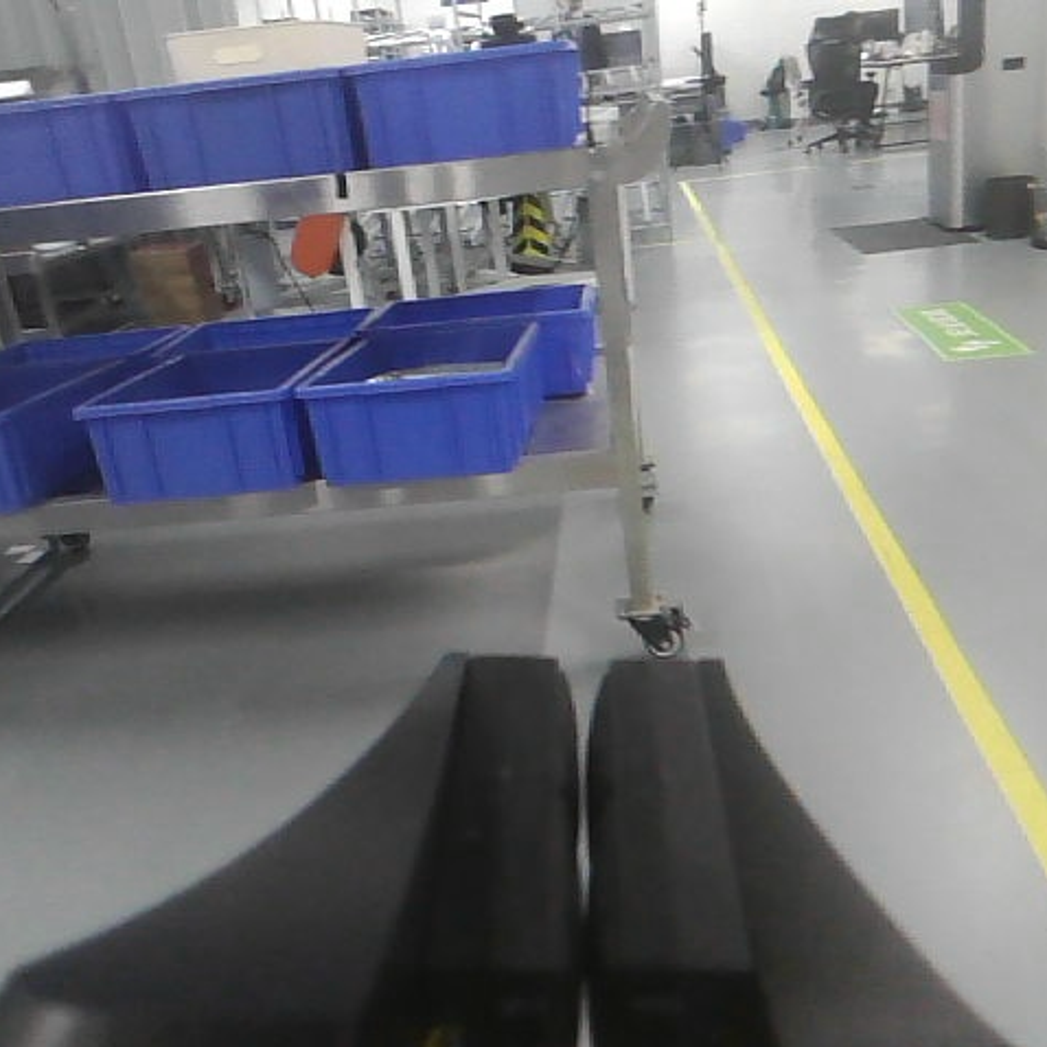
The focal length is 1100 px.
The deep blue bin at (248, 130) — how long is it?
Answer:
1.1 feet
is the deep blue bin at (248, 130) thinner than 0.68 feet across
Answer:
yes
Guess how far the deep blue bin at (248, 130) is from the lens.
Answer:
5.6 feet
